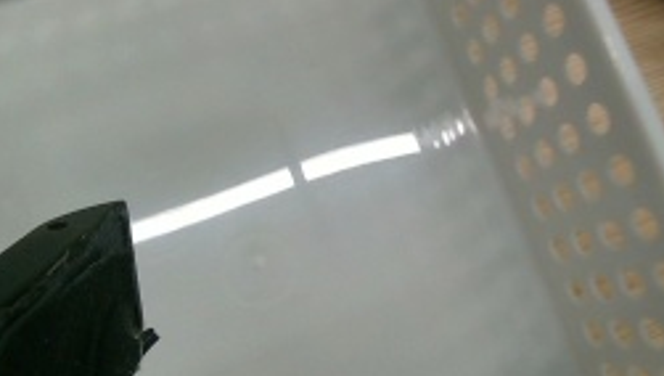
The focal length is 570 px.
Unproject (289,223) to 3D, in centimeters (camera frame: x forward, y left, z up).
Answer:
(20.6, 1.5, -1.3)

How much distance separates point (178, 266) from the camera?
0.656 feet

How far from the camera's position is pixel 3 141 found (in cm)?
20.7

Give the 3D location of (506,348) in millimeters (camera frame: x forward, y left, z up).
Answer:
(200, -63, -57)

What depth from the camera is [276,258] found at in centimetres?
20.3

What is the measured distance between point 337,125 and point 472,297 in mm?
80

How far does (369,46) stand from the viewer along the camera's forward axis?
0.23 metres

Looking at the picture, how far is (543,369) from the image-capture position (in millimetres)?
199

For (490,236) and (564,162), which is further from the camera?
(490,236)

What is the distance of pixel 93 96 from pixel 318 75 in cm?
8.2

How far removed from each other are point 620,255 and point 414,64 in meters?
0.11

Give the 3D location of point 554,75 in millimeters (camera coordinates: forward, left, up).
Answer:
(164, -65, 32)

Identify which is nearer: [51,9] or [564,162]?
[564,162]

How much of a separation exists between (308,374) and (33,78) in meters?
0.14

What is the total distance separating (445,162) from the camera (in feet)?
0.70

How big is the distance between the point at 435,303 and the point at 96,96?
0.470 feet

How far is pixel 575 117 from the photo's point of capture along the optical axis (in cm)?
16.0

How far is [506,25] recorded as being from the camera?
0.591 feet

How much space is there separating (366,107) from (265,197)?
2.02 inches

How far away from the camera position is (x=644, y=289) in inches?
5.98

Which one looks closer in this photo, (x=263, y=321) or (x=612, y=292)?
(x=612, y=292)
